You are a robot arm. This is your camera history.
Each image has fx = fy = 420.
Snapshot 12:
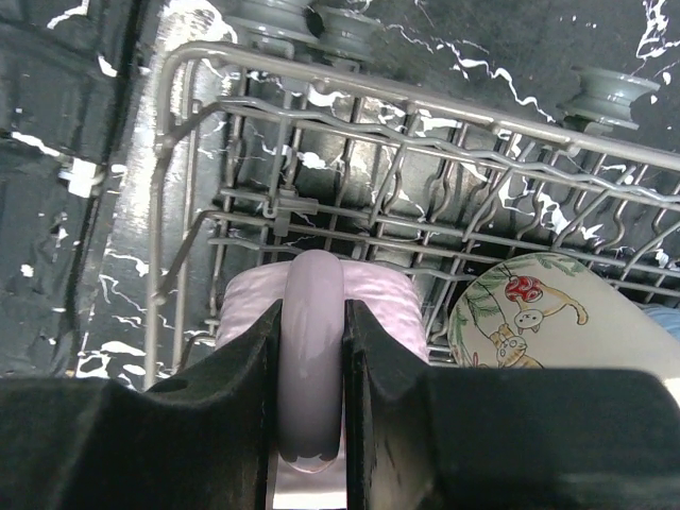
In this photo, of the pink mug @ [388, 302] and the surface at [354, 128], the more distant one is the surface at [354, 128].
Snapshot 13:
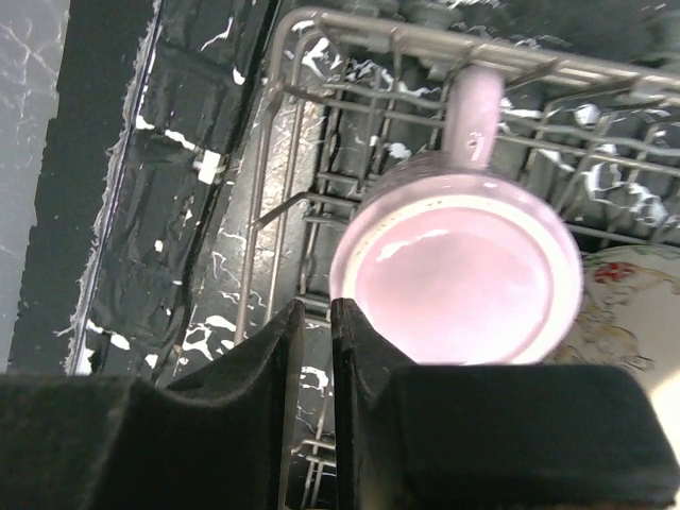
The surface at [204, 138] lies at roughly 272 millimetres from the camera.
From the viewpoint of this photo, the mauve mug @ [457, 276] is 167 millimetres away.
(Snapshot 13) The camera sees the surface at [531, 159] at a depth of 241 millimetres.
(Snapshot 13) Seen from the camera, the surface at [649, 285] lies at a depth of 190 millimetres.
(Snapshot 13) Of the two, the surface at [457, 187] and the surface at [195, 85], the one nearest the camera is the surface at [457, 187].
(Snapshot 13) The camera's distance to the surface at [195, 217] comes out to 288 millimetres.
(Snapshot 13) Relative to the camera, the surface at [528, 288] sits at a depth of 166 millimetres.
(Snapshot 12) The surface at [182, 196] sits 231 millimetres from the camera.
